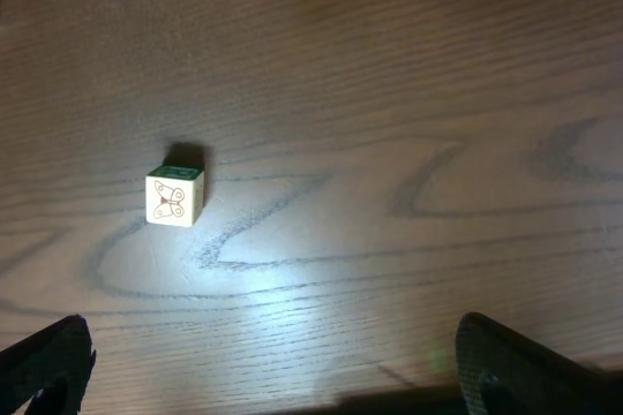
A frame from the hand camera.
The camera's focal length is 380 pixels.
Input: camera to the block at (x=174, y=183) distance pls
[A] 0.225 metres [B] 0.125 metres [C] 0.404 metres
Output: A
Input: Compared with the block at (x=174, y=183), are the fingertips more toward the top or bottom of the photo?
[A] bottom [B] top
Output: A
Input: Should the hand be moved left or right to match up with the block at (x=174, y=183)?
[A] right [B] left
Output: B
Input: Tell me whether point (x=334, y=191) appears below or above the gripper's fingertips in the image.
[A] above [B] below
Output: A
